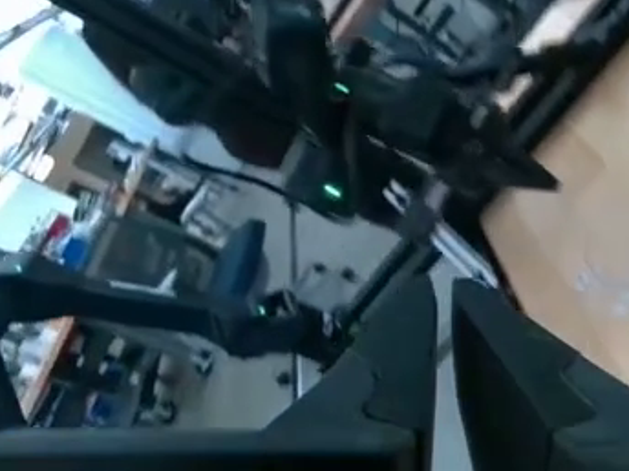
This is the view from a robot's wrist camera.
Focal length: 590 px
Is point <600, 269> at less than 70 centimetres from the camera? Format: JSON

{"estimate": true}

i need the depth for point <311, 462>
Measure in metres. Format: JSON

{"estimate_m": 0.036}

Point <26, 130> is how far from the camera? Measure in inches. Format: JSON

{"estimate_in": 188.7}

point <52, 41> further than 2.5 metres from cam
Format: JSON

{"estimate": true}

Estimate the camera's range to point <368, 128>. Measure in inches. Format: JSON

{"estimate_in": 19.6}

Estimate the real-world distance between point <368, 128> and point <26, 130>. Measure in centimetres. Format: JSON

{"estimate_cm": 488.4}

